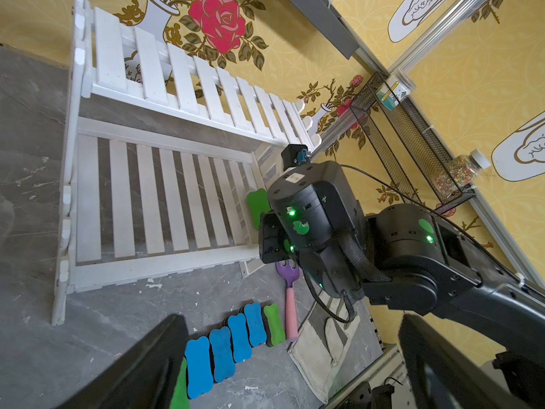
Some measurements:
Judging by depth only, is the surface at [220, 183] nearer to the viewer than the surface at [417, 61]?
A: Yes
B: No
A: Yes
Need depth of the surface at [163, 291] from the camera.
A: 16 inches
B: 25 inches
C: 10 inches
D: 40 inches
A: 16 inches
The surface at [440, 300] vs the surface at [33, 190], which is nearer the lens?
A: the surface at [440, 300]
B: the surface at [33, 190]
A: the surface at [440, 300]
How far would I have to move to get from the surface at [33, 190] to the surface at [417, 61] in a straight line?
A: 20 inches
B: 75 inches
C: 39 inches
C: 39 inches
At what distance from the camera does the surface at [265, 159] appear?
A: 46 inches
B: 13 inches
C: 19 inches
D: 30 inches
C: 19 inches
If I'm looking through this camera, how far away is the surface at [434, 140]?
A: 15 inches
B: 24 inches
C: 6 inches
D: 10 inches
B: 24 inches
